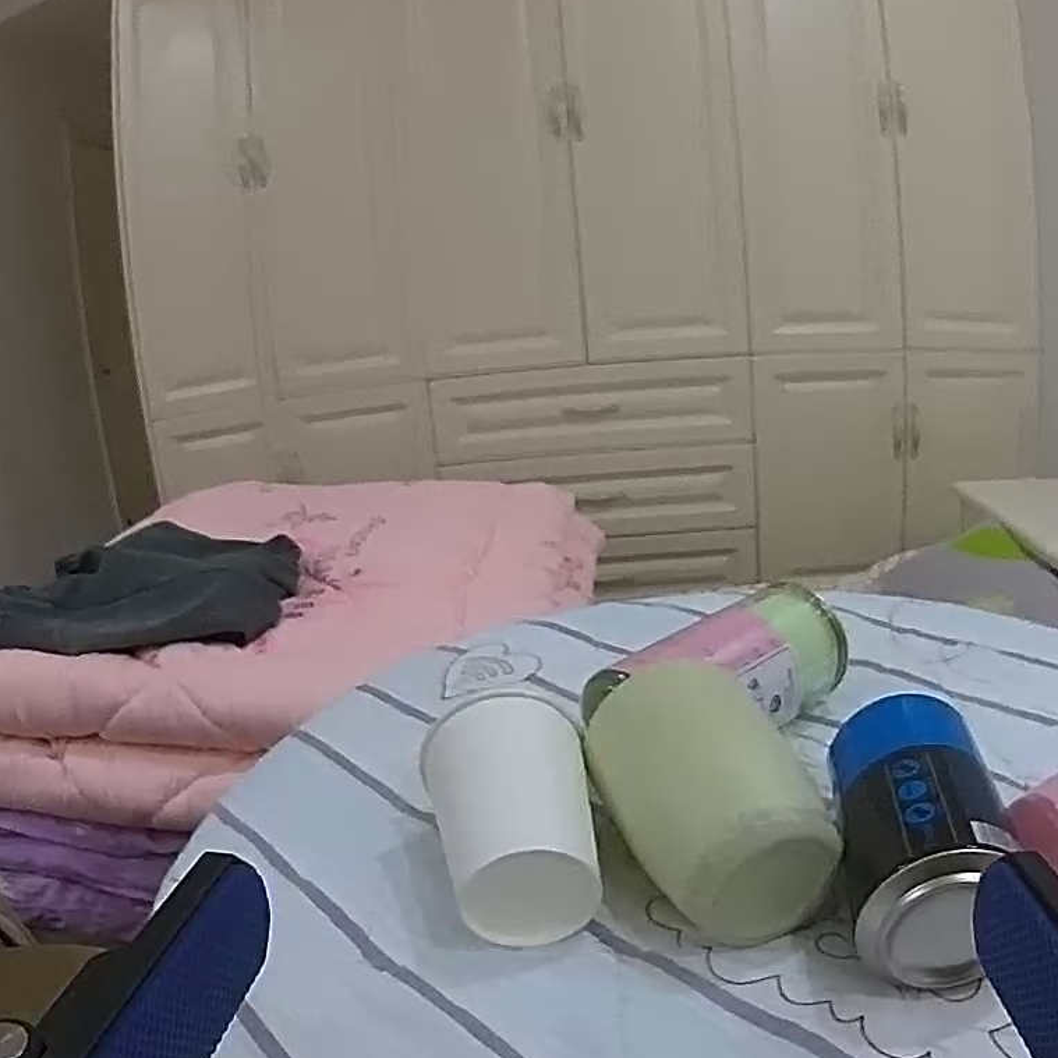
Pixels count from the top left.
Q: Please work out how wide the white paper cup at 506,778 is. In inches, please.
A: 2.3 inches
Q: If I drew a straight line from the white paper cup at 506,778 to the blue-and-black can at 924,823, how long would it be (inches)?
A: 6.0 inches
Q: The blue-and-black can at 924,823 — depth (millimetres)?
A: 266 millimetres
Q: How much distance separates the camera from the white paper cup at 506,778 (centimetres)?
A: 32.0 centimetres
